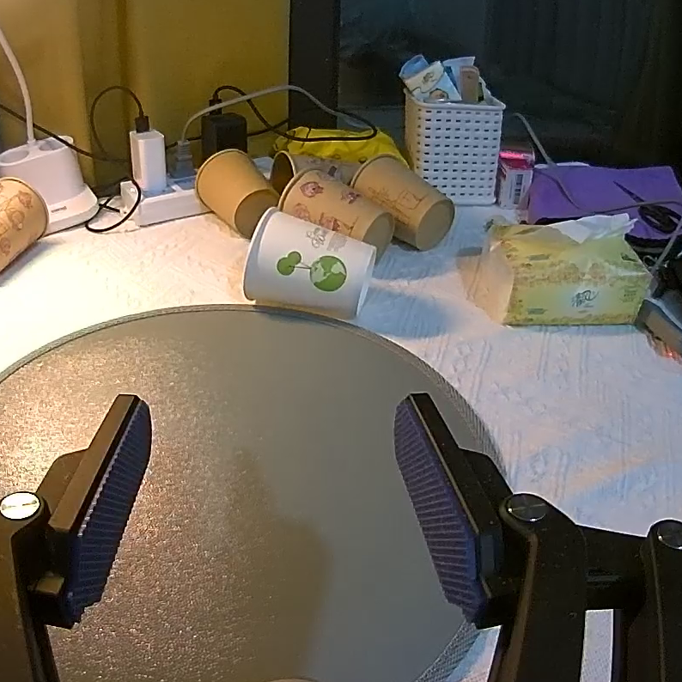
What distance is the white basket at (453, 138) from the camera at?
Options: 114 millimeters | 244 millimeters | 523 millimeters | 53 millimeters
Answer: 523 millimeters
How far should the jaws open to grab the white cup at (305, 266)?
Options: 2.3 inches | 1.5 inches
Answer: 2.3 inches
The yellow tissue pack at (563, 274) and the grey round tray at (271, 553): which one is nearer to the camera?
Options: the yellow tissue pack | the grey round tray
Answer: the grey round tray
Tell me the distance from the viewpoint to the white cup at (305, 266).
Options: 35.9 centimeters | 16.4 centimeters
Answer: 35.9 centimeters
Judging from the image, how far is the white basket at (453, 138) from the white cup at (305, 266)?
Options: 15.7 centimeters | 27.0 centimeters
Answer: 27.0 centimeters
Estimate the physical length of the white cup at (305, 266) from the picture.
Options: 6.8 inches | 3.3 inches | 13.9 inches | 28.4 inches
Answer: 3.3 inches
